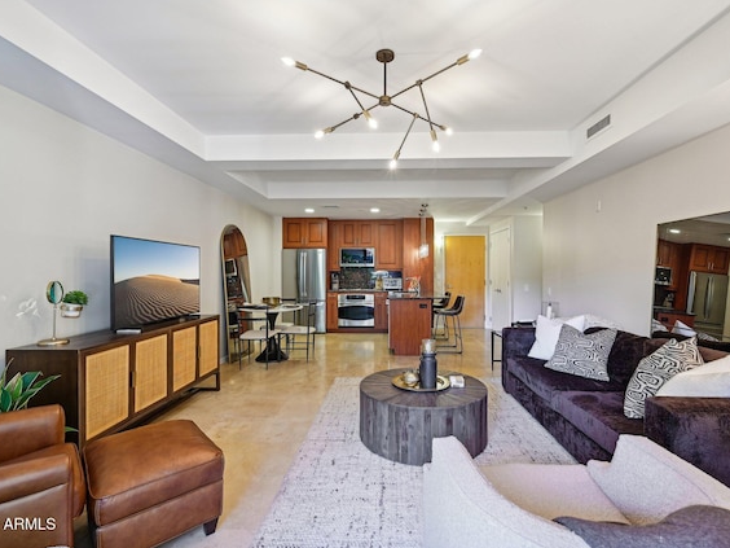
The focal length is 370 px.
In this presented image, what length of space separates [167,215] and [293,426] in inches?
103

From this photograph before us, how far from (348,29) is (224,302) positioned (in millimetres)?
4092

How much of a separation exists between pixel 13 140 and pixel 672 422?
161 inches

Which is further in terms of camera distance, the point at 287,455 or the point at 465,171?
the point at 465,171

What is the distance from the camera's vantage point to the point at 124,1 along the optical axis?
78.0 inches

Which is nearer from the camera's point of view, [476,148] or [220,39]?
[220,39]

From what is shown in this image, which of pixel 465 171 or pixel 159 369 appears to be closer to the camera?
pixel 159 369

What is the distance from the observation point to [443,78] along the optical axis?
2.69 meters

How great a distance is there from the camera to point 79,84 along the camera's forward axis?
237 cm

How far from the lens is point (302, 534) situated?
184 cm

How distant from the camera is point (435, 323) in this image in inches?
292

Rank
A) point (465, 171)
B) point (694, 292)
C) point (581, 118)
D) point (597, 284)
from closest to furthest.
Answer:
point (694, 292) < point (581, 118) < point (597, 284) < point (465, 171)

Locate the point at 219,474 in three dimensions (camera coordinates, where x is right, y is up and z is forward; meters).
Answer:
(-0.72, -1.00, 1.87)

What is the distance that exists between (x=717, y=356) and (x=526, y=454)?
1.37m

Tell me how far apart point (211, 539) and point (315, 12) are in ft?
9.18

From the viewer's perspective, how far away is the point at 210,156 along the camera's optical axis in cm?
391

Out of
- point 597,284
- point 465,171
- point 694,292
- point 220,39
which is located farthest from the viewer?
point 465,171

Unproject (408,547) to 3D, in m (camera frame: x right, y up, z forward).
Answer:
(0.21, -1.28, 1.73)

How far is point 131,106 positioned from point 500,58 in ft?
8.77

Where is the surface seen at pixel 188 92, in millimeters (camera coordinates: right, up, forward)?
(-1402, 1443, 2987)

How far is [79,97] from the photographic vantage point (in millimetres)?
2541

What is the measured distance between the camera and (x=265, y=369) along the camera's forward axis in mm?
4966

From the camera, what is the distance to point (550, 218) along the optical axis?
538cm
